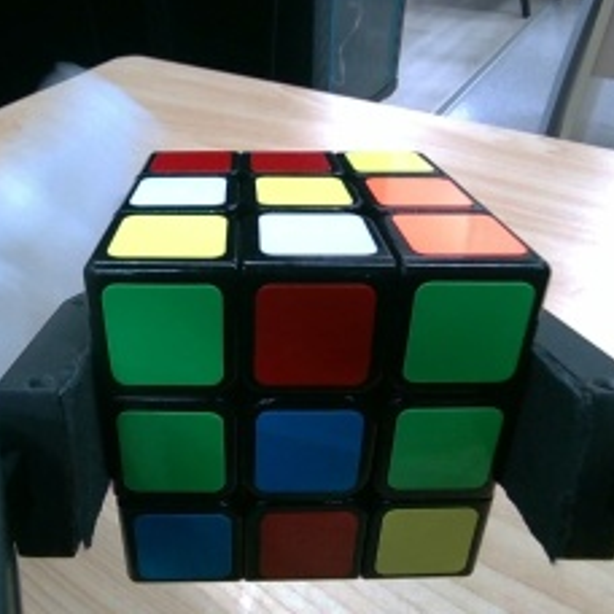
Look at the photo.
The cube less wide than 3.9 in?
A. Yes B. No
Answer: A
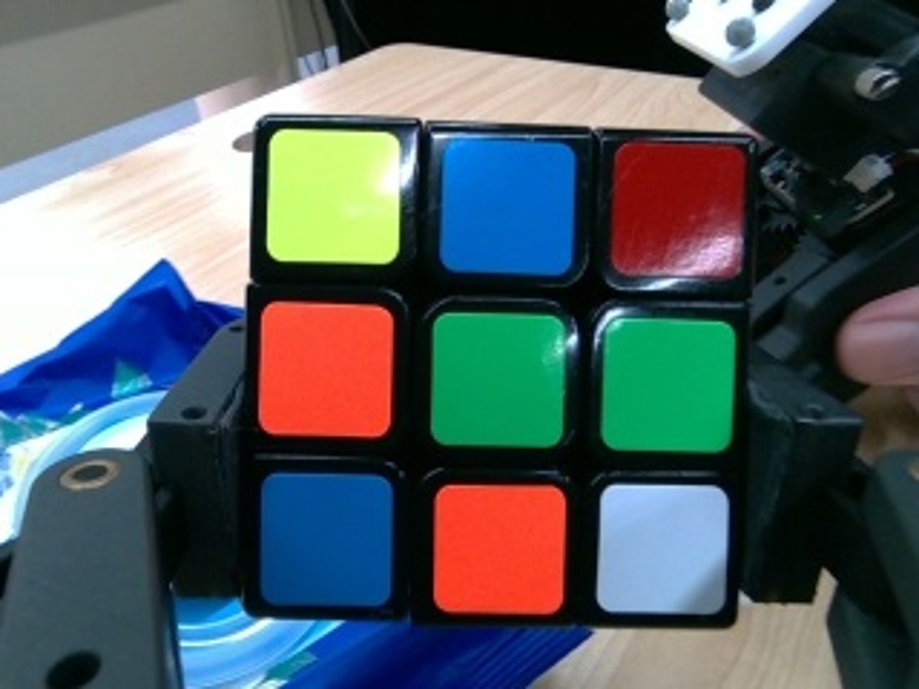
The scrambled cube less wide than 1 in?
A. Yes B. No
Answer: B
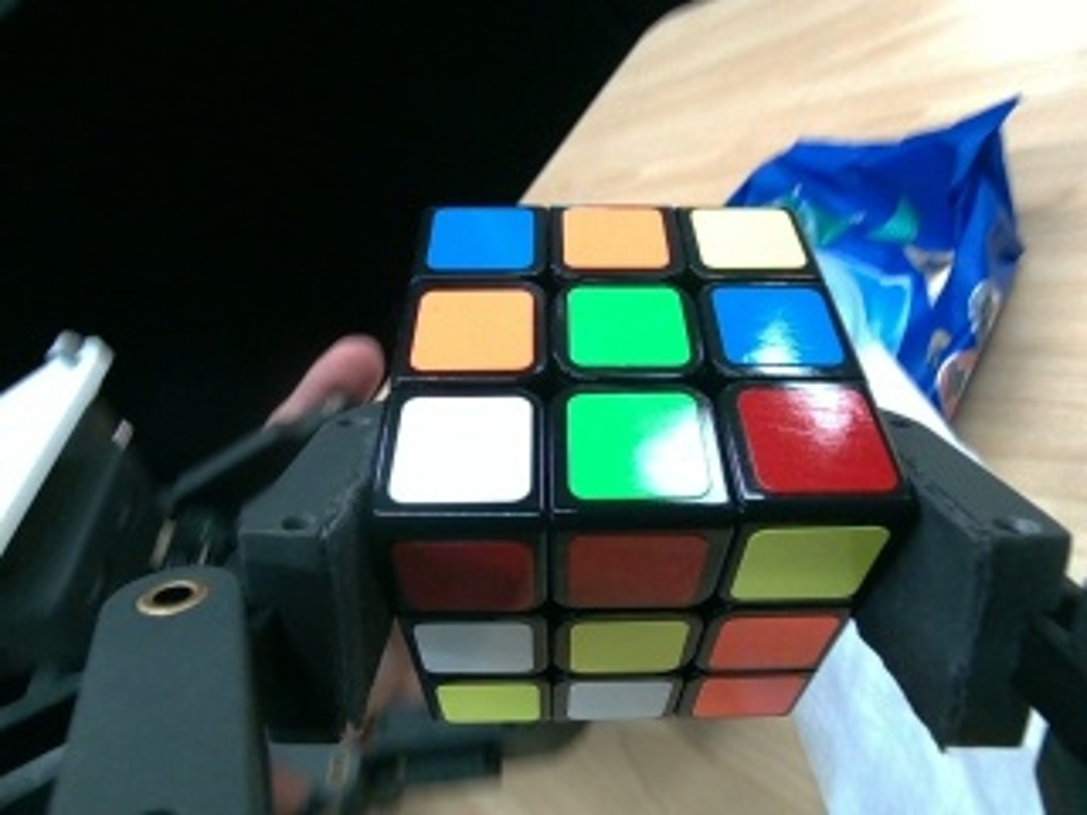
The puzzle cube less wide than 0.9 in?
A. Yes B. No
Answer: B
